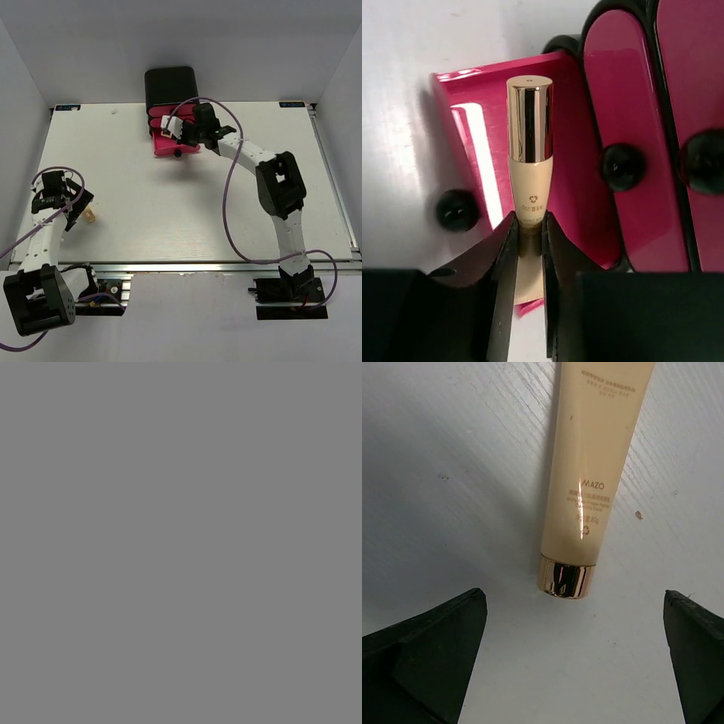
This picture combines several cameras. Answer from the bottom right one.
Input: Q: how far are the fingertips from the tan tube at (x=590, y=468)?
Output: 7 centimeters
